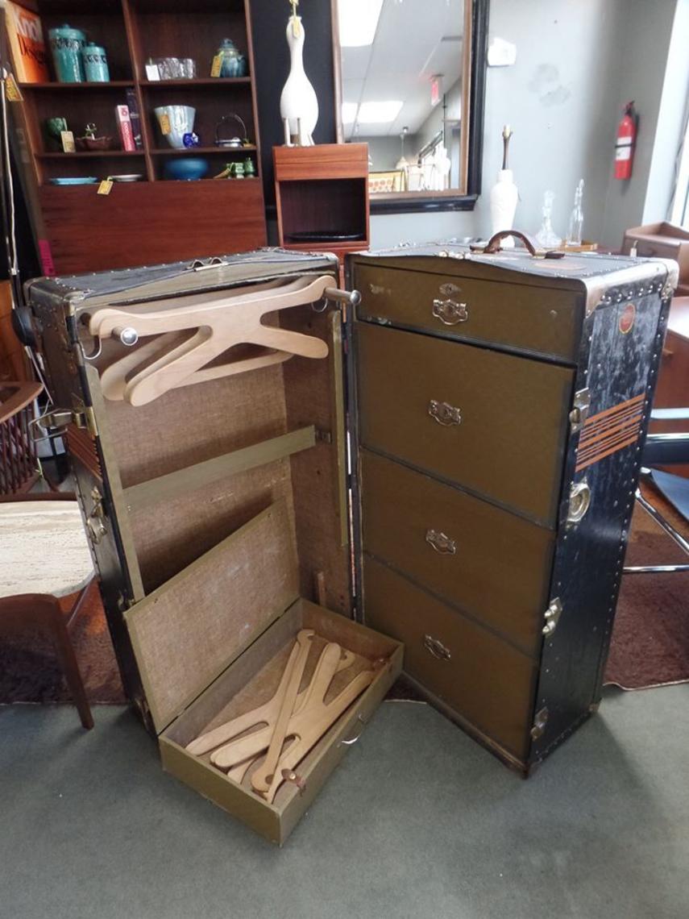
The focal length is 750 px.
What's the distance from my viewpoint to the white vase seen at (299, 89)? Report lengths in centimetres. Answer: 312 cm
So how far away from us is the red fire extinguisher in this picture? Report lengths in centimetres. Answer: 348 cm
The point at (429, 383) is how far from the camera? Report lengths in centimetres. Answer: 169 cm
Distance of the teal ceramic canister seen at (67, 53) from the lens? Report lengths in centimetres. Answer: 305 cm
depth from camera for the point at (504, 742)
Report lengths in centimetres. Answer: 183 cm
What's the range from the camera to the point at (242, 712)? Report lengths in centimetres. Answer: 193 cm
